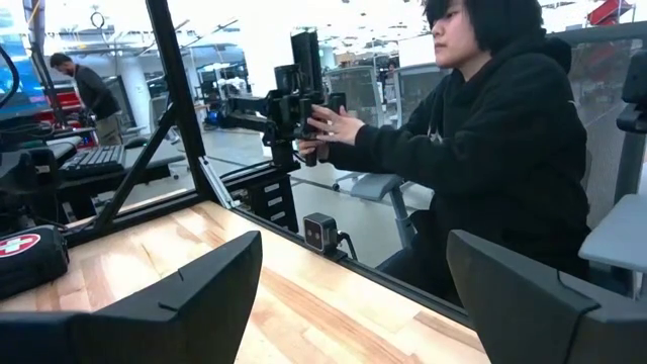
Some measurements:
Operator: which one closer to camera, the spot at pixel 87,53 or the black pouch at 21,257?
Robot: the black pouch at 21,257
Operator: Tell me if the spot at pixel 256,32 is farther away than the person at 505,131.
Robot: yes
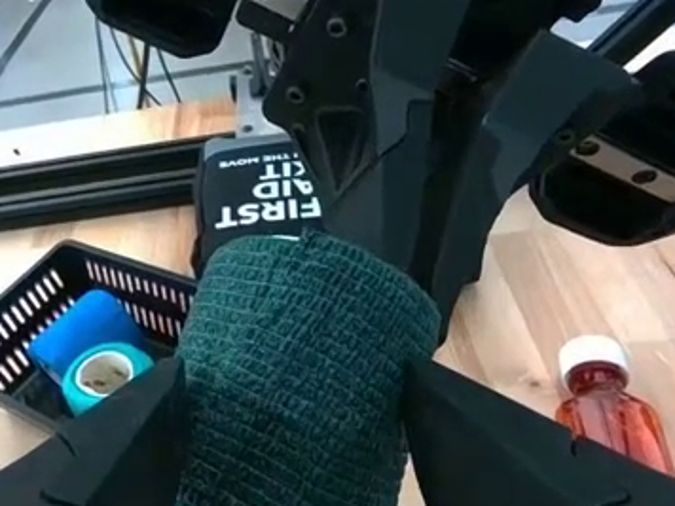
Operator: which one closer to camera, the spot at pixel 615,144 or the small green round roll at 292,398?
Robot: the small green round roll at 292,398
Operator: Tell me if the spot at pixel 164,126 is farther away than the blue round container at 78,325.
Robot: yes
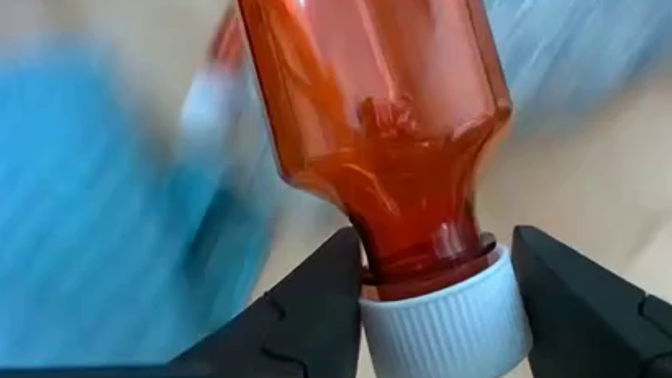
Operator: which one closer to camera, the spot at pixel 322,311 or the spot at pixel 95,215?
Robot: the spot at pixel 322,311
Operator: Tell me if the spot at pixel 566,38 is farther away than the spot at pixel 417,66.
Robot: yes
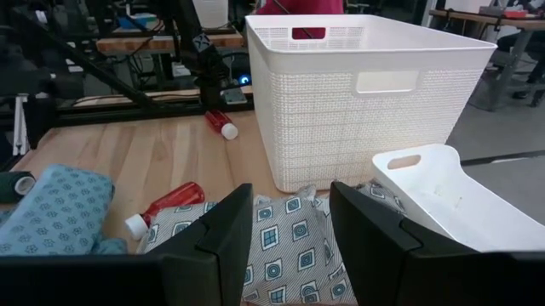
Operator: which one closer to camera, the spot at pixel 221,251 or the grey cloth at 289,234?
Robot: the spot at pixel 221,251
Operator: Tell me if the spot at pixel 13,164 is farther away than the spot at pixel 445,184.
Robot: yes
